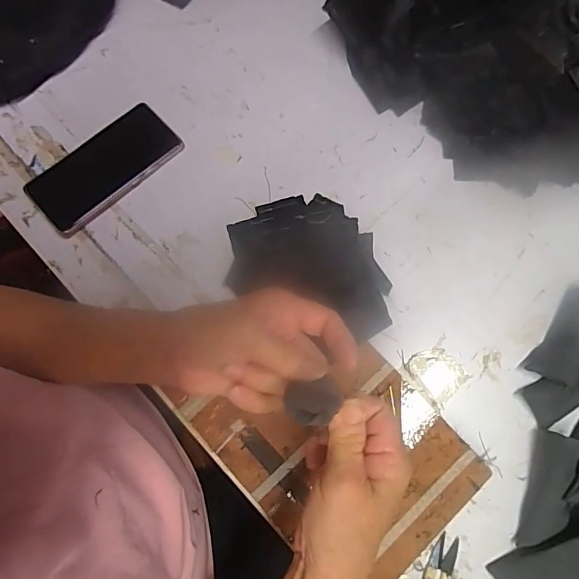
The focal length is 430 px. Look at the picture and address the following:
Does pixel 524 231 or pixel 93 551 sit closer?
pixel 93 551

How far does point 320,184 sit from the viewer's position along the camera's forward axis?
47.1 cm

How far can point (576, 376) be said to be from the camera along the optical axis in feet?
1.287

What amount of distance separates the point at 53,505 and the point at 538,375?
0.420m

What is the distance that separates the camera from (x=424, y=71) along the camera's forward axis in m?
0.484

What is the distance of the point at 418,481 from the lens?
1.248ft

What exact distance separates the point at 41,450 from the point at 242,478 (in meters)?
0.187

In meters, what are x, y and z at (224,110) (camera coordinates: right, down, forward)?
(-0.073, -0.206, 0.500)

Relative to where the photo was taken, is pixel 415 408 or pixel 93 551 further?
pixel 415 408

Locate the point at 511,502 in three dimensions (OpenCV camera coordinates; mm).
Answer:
(209, 199, 384)

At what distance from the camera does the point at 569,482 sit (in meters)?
0.369

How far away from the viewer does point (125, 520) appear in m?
0.308

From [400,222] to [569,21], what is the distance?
28.0 cm

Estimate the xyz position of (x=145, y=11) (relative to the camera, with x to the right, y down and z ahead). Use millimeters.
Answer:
(-175, -340, 539)

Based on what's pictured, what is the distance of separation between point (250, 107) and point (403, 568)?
19.54 inches

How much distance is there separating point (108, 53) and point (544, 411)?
2.047 ft

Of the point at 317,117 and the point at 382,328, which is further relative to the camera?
the point at 317,117

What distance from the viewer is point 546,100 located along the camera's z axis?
449 mm

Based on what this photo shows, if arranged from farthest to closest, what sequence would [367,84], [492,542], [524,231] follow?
[367,84], [524,231], [492,542]

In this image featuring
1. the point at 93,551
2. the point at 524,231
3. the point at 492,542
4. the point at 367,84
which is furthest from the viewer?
the point at 367,84

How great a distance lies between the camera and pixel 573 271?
44.1 centimetres

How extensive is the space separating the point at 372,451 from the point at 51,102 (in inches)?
20.24

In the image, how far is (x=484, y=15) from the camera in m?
0.459
